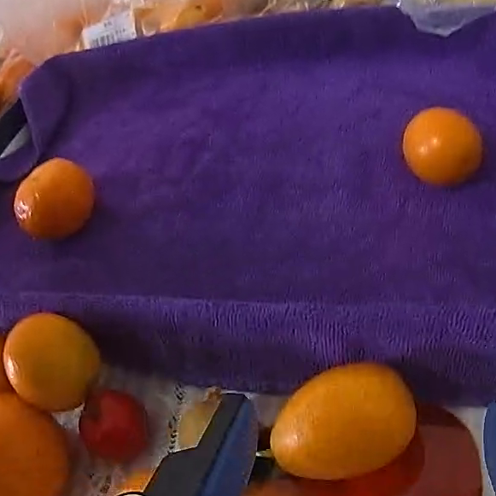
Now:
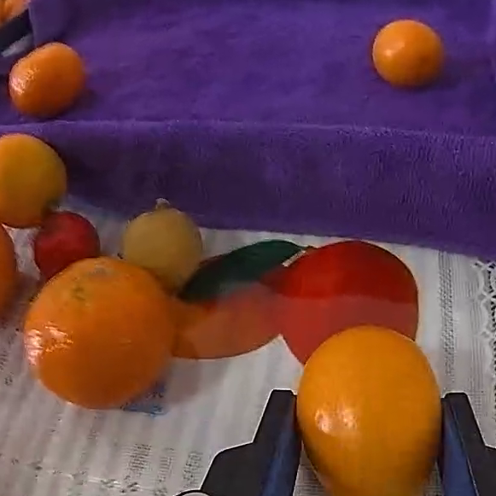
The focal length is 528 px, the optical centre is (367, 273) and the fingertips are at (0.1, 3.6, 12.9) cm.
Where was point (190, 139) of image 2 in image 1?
[226, 323]
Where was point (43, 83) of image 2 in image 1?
[50, 209]
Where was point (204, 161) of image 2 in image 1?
[244, 339]
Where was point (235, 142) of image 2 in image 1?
[276, 325]
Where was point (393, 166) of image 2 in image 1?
[446, 343]
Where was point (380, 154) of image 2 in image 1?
[432, 335]
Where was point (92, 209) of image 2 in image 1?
[131, 376]
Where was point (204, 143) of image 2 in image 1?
[242, 327]
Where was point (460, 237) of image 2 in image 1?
out of view
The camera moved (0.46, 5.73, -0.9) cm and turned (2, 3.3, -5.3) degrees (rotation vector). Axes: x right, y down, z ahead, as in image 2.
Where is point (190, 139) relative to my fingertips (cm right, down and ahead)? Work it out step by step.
Same point in image 1: (226, 323)
Lens distortion: noticeable, but triangulation still works here
Corrected for the turn = (226, 323) rotated by (-2, -3.3, 5.3) degrees = (187, 328)
Disparity in y = 328 - 139 = 189 px
Pixels from centre = 328 - 273 = 55 px
Depth = (focal length * move down - pixels from centre * move ahead) / disparity = (528 * 5.73 - 55 * (-0.9)) / 189 = (3025.44 - (-49.5)) / 189 = 3074.94 / 189 = 16.3 cm
Right of the camera ≈ -5.8 cm
Down from the camera ≈ -4.4 cm
From the fingertips = (right, down, depth) - fingertips = (-5.8, -4.4, 16.3) - (0.1, 3.6, 12.9) = (-5.9, -8.0, 3.4) cm
If I closed now, would that point be between the fingertips? no
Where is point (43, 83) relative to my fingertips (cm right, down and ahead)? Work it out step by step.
Same point in image 1: (50, 209)
Lens distortion: too large to triangulate
Depth ≈ 21.1 cm
Right of the camera ≈ -15.9 cm
Down from the camera ≈ -9.4 cm
From the fingertips = (right, down, depth) - fingertips = (-15.9, -9.4, 21.1) - (0.1, 3.6, 12.9) = (-16.0, -13.0, 8.2) cm
If I closed now, would that point be between the fingertips? no
